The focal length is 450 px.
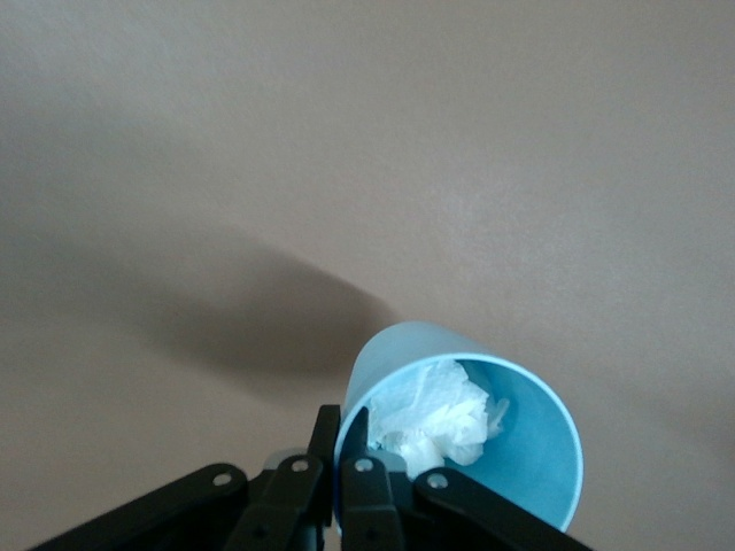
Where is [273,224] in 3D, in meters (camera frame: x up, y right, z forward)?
(0.029, -0.050, 0.231)

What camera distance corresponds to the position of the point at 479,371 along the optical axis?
0.197 metres

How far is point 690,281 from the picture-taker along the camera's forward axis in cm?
27.0

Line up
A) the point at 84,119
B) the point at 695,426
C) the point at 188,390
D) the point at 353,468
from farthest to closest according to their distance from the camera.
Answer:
the point at 695,426, the point at 188,390, the point at 84,119, the point at 353,468

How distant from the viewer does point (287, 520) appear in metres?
0.089

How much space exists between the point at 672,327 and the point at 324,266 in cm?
21.9

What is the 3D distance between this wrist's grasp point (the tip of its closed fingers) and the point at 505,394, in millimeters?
70

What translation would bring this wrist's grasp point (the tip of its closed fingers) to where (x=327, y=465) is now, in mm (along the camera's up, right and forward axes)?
(10, -2, -38)

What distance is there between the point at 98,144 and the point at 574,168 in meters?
0.247

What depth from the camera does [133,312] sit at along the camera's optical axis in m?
0.229

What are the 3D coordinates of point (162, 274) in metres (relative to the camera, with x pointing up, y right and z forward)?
(0.003, -0.107, 0.228)

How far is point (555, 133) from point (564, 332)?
0.376ft

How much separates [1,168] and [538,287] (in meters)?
0.281

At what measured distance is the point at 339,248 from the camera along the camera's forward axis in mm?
238

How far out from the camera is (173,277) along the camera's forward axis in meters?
0.229

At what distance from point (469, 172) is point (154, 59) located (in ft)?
0.542

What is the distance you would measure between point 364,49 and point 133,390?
8.44 inches

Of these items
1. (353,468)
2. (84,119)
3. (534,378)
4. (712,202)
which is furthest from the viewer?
(712,202)

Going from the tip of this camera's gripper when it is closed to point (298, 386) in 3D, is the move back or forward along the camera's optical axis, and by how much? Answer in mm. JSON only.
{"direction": "forward", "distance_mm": 84}

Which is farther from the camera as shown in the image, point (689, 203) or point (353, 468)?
point (689, 203)

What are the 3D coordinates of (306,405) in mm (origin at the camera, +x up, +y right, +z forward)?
(-71, -37, 252)

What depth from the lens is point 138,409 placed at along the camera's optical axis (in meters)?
0.239

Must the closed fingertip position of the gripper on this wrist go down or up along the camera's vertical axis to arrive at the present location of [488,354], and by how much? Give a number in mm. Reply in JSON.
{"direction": "up", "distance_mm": 37}

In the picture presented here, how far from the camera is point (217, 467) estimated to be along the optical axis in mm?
113

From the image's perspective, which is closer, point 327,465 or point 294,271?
point 327,465

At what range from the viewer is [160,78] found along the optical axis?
21.1cm

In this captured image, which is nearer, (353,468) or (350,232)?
(353,468)
